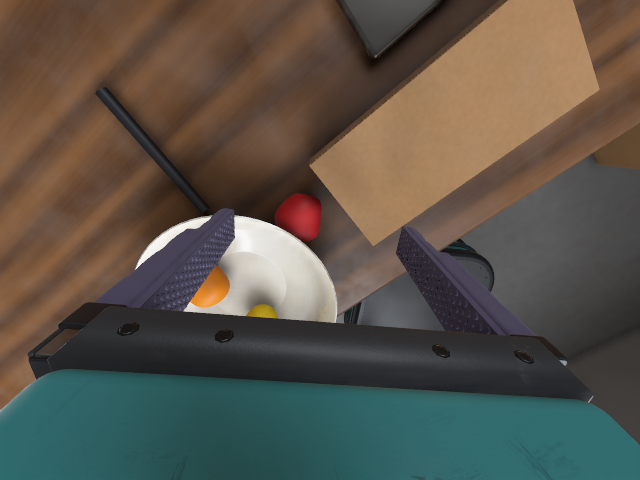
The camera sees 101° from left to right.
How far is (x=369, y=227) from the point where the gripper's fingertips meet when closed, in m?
0.069

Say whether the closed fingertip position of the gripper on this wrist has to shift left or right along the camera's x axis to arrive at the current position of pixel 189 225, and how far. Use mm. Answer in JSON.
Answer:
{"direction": "left", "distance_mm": 126}

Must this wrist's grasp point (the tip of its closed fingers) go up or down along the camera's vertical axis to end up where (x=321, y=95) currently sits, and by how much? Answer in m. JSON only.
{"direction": "up", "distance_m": 0.135}

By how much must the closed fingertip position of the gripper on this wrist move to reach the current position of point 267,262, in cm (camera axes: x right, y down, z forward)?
(-6.2, 3.3, 11.4)

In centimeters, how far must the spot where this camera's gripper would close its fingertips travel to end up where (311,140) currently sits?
11.8

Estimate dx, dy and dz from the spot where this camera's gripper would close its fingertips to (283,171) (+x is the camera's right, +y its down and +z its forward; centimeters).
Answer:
(-3.8, -6.8, 7.9)

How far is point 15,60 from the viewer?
243 mm

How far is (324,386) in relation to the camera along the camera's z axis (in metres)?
0.059

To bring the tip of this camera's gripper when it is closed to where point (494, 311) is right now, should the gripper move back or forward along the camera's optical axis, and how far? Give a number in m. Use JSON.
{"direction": "back", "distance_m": 0.097}

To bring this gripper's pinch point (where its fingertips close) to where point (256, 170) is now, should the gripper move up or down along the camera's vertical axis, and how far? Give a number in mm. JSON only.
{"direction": "up", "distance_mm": 69}

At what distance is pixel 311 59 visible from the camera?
24.7 cm

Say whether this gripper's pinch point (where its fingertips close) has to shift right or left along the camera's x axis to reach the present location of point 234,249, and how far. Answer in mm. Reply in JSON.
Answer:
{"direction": "left", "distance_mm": 100}

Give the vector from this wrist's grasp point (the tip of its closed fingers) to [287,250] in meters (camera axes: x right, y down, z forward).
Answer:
(-0.036, 0.018, 0.099)

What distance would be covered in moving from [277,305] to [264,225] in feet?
0.415

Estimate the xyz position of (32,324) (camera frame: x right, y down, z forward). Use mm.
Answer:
(-390, 115, 360)

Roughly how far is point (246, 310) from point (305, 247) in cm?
14.8

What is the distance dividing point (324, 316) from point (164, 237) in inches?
7.56

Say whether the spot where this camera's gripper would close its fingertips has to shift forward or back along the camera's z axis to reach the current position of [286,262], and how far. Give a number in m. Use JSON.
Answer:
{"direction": "forward", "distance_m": 0.109}

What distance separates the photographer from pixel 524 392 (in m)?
0.065

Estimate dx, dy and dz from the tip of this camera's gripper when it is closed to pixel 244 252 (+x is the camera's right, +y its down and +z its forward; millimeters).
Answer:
(-89, 21, 108)
